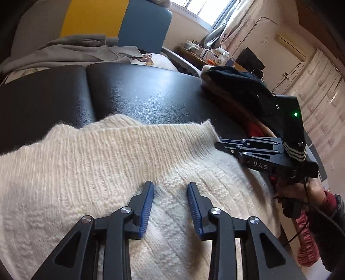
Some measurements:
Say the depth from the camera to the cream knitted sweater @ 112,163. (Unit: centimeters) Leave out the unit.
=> 12.2
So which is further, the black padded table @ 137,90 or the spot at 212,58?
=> spot at 212,58
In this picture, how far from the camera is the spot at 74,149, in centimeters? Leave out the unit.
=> 11.1
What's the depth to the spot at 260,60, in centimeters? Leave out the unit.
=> 170.8
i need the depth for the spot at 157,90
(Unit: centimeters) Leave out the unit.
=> 29.5
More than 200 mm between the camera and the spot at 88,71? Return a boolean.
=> true
